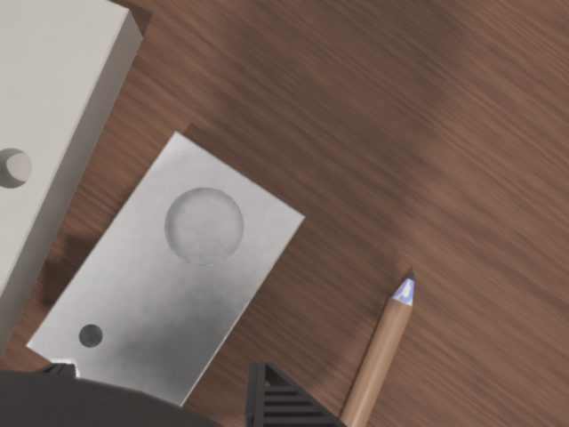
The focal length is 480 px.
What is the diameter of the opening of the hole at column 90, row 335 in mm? 6 mm
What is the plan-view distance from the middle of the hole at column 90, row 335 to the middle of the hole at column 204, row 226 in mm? 40 mm
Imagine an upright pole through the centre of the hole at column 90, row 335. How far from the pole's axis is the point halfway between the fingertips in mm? 22 mm
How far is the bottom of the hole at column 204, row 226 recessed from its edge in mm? 6 mm
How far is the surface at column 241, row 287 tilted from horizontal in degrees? 0 deg
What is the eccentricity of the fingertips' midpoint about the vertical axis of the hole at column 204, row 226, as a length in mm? 32 mm
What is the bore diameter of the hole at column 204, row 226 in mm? 21 mm
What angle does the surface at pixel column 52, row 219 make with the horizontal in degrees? 90 deg
